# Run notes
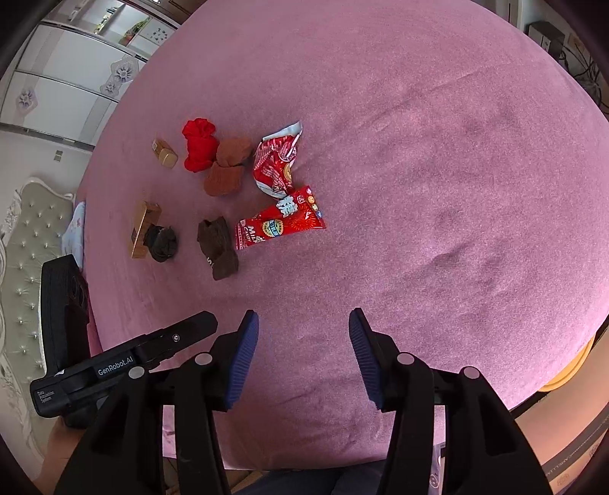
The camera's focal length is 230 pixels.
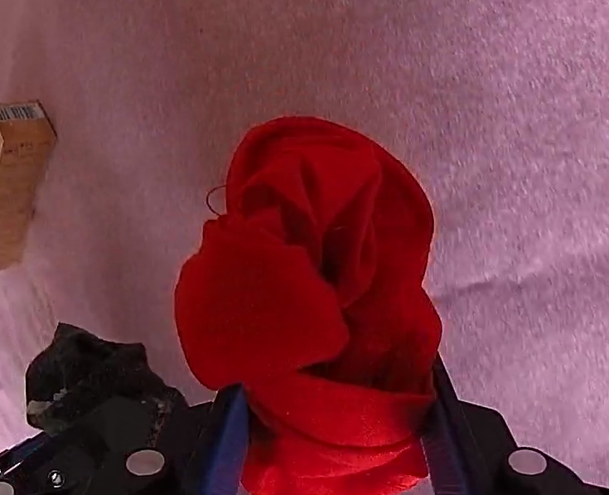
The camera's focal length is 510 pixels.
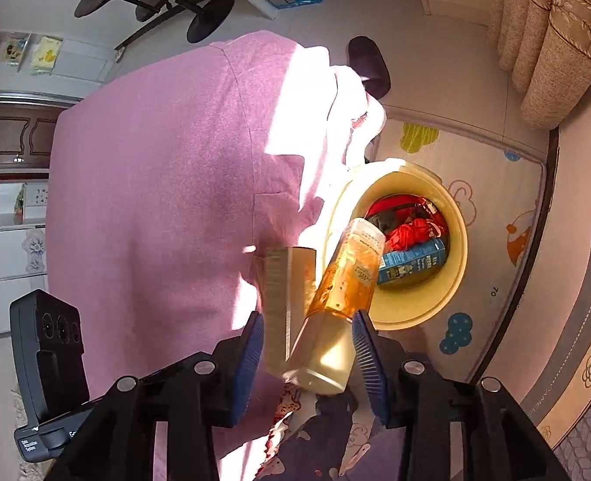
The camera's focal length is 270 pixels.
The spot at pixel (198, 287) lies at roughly 29.2 cm from the camera.
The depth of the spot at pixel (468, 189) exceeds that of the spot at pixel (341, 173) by 14.7 cm.
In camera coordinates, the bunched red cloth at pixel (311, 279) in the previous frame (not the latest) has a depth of 9.7 cm.
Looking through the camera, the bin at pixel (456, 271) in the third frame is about 37.0 cm away.
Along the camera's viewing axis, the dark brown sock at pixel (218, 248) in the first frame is 28.1 cm out.
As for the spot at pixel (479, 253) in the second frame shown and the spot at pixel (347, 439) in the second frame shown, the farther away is the spot at pixel (479, 253) in the second frame shown.
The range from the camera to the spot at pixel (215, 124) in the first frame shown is 33.3 cm.
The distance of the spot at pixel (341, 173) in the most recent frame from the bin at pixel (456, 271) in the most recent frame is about 24.3 cm.
